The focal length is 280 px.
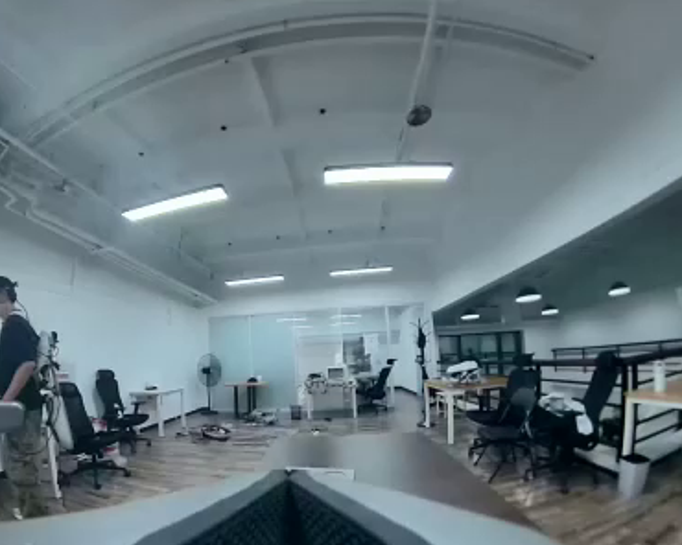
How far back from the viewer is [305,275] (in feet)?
19.53

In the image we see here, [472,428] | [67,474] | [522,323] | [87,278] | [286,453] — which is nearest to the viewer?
[286,453]

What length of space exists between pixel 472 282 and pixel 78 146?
17.632 ft

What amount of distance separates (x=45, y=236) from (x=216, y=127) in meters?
2.44

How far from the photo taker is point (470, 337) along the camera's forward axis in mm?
5918

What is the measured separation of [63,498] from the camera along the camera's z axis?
109.1 cm

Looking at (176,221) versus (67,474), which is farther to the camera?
(176,221)

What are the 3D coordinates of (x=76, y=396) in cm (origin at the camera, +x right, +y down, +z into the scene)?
(-281.9, 119.7, 195.8)

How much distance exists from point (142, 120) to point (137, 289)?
2.80 m

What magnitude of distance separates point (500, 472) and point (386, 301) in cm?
398.5

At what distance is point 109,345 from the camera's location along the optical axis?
9.976 ft

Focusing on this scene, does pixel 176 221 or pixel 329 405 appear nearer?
pixel 176 221

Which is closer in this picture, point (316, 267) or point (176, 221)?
point (176, 221)

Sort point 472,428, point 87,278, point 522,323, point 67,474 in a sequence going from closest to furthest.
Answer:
point 67,474
point 87,278
point 472,428
point 522,323

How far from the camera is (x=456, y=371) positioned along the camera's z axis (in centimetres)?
330.4

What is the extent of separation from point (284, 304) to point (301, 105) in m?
3.97

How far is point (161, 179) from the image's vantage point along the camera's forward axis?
10.312ft

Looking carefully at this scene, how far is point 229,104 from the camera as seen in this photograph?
2.43 m

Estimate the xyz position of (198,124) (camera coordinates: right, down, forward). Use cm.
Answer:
(-135.6, -157.1, 254.7)

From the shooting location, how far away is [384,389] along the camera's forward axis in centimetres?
506.1

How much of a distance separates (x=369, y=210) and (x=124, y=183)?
359.6 cm

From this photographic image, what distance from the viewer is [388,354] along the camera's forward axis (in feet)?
18.20

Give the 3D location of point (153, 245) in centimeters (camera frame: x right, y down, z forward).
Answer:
(-306.7, -58.2, 409.3)
